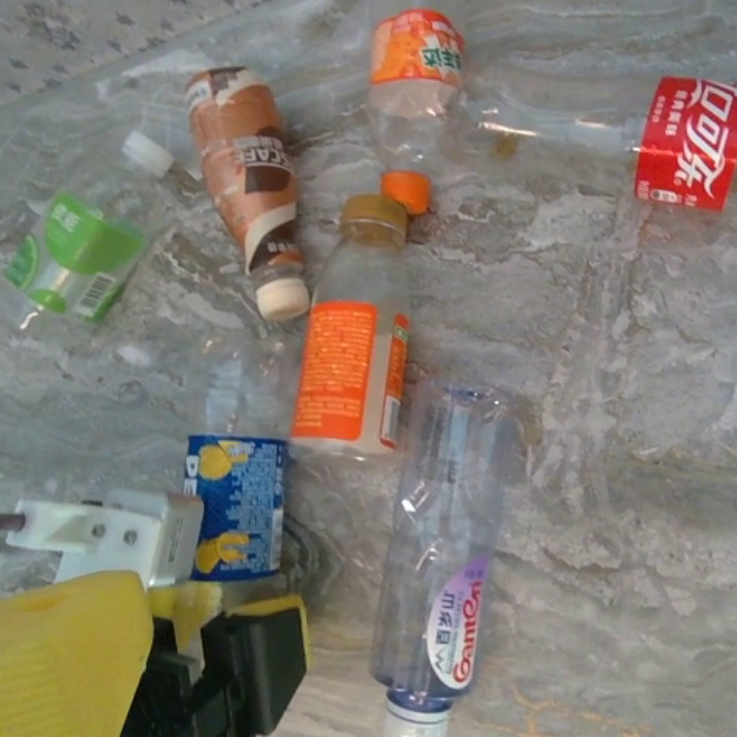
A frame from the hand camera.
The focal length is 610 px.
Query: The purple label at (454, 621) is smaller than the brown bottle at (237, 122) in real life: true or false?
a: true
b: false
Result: a
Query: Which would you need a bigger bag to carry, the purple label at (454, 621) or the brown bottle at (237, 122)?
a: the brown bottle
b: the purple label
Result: a
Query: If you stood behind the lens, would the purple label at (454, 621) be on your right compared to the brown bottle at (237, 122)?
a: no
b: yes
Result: b
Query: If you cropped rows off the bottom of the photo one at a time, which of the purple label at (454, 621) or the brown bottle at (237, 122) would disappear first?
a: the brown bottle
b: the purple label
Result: b
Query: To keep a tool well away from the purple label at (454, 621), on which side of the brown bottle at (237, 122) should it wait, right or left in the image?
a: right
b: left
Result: b
